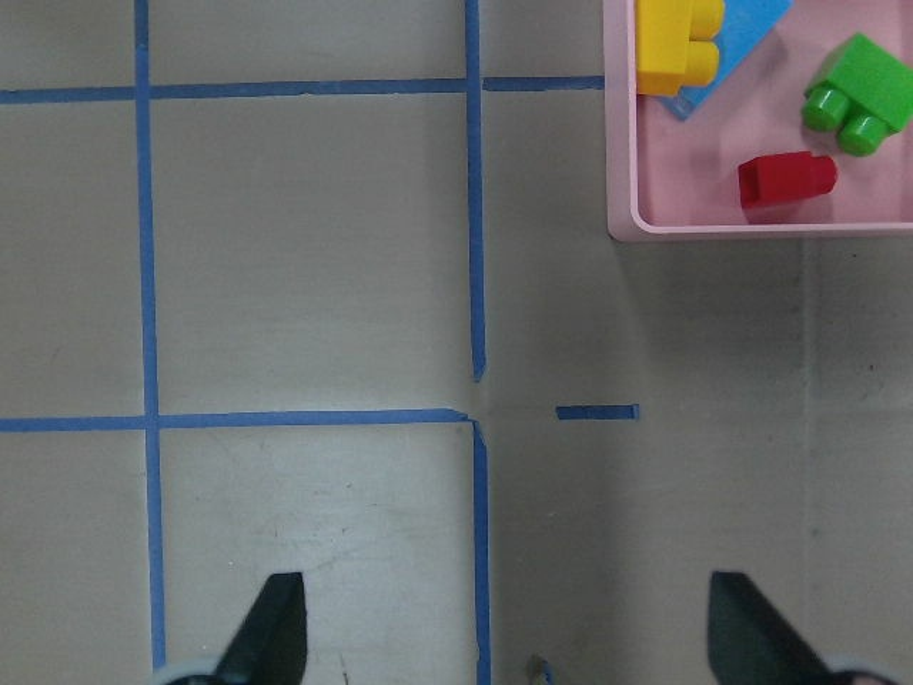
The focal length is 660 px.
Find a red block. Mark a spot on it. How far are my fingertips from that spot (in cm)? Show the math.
Where the fingertips would meet: at (511, 582), depth ≈ 16.0 cm
Red block: at (786, 181), depth ≈ 44.4 cm
Forward = object depth - fingertip depth = 44.4 - 16.0 = 28.4 cm
Right of the fingertips ≈ 20.7 cm
Down from the fingertips ≈ -16.7 cm
Distance = sqrt(forward^2 + right^2 + down^2) = sqrt(28.4^2 + 20.7^2 + (-16.7)^2) = 38.9 cm
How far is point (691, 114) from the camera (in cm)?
46.1
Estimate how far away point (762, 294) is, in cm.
48.2
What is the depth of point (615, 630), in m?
0.49
